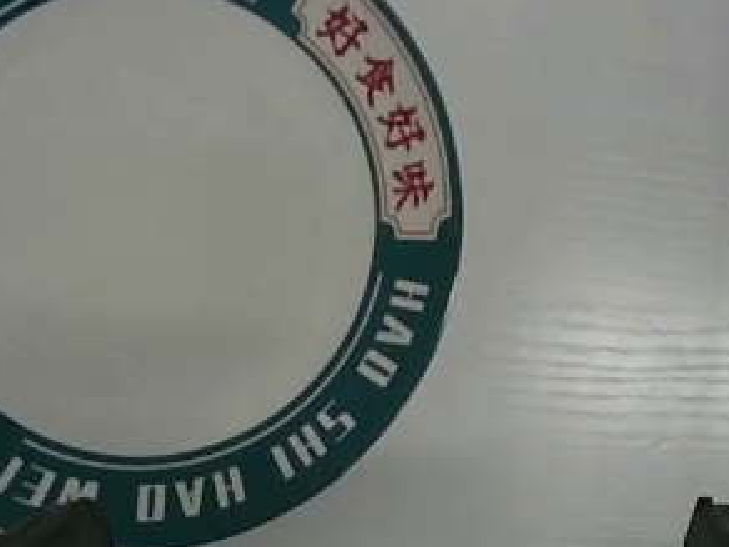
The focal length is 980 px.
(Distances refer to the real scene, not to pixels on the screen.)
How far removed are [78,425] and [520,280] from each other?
131 millimetres

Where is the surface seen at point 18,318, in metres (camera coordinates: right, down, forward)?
(-0.097, 0.013, 0.283)

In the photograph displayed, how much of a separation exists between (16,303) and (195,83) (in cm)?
8.0

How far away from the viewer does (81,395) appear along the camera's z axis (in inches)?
11.00

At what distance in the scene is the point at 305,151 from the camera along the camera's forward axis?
28.3 cm

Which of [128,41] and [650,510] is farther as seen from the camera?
[128,41]

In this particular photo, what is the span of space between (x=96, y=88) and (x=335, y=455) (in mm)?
123

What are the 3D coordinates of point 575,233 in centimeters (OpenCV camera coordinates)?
(6.0, -1.1, 27.7)

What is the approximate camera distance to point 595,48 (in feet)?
0.927

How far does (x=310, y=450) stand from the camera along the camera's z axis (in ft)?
0.898

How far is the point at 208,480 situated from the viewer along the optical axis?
0.900 ft

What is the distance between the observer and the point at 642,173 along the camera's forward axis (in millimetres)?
278

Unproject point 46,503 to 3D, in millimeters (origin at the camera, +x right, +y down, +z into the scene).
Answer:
(-89, 64, 274)

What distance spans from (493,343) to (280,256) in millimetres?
65

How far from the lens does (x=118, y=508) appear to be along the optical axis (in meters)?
0.274

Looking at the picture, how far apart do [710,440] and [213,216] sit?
155 millimetres

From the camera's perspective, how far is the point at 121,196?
0.285 metres

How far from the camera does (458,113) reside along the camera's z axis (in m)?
0.283

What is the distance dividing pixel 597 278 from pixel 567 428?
0.142 feet
